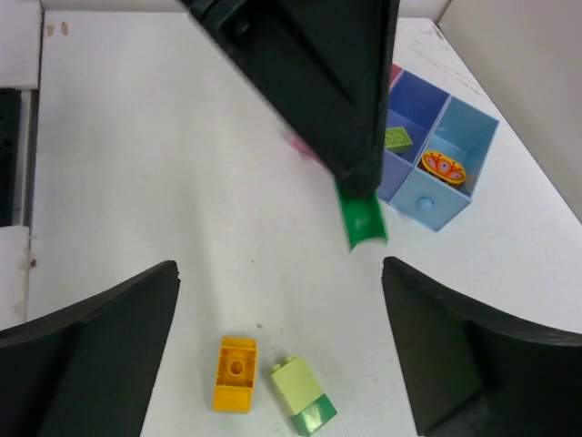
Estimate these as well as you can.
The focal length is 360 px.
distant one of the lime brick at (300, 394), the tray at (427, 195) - the tray
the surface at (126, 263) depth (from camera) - 368 millimetres
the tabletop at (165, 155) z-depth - 444 millimetres
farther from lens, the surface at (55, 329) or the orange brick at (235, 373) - the orange brick at (235, 373)
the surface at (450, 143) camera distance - 542 millimetres
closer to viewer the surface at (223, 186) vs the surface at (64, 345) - the surface at (64, 345)
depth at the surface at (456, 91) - 625 millimetres
